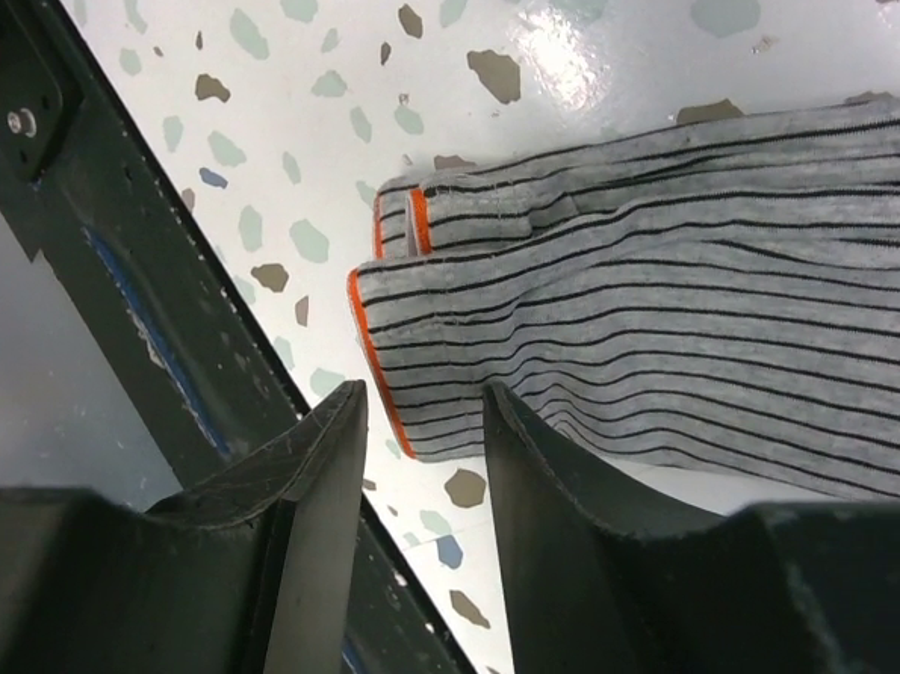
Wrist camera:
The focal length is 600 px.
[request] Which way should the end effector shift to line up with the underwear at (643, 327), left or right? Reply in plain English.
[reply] That's right.
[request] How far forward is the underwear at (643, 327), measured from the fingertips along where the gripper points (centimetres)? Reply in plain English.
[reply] 1.1 cm forward.
